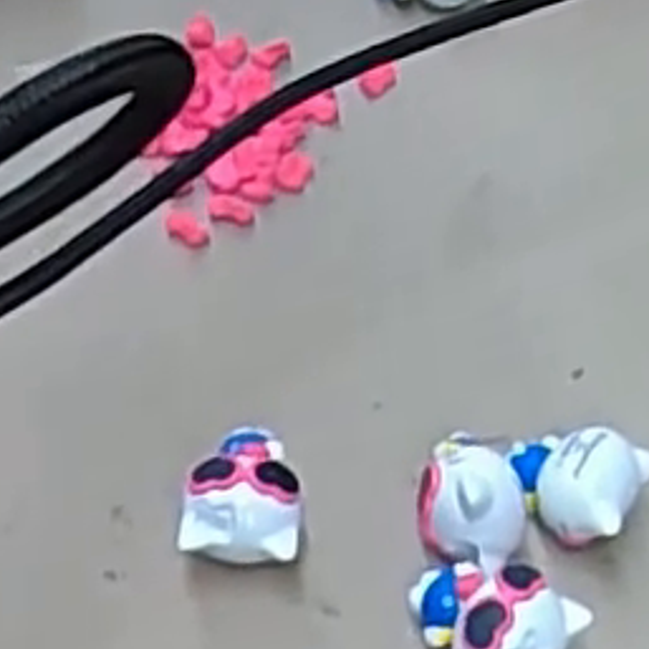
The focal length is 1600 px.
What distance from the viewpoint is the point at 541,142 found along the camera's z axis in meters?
0.45

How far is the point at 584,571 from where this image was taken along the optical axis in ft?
1.16

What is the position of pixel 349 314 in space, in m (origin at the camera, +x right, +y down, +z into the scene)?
(0.006, -0.003, 0.398)

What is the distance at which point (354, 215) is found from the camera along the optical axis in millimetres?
428

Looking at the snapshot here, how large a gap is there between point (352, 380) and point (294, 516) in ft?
0.16

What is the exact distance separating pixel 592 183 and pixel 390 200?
0.182ft

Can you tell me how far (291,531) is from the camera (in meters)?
0.34

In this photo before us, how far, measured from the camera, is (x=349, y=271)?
16.18 inches

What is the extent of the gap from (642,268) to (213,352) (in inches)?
4.41

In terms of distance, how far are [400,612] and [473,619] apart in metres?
0.02

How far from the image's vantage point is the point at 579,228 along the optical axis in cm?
42.0

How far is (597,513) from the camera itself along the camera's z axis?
34.1 centimetres

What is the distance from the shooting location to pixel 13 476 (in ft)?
1.20

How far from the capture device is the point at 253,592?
0.35 meters

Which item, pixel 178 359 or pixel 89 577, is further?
pixel 178 359

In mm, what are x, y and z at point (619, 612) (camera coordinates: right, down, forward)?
(63, 61, 346)

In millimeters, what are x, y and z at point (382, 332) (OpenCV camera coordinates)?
(14, 2, 395)

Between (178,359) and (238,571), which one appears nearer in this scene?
(238,571)

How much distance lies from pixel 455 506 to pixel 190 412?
74mm

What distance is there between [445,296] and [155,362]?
75mm
